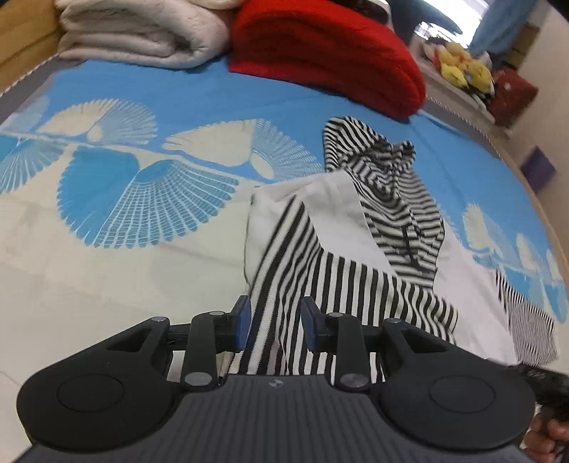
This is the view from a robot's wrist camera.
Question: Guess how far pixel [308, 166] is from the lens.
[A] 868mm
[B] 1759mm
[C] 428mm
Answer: [C]

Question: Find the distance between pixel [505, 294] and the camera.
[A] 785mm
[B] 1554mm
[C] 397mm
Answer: [C]

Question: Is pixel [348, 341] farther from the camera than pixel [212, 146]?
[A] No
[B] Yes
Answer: [A]

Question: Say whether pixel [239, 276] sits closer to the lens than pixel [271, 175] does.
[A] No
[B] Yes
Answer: [B]

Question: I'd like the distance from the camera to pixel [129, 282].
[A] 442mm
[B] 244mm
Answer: [B]

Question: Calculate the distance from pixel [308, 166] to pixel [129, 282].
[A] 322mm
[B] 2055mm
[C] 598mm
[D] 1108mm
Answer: [A]

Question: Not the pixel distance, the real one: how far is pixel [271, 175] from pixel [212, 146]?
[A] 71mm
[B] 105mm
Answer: [B]

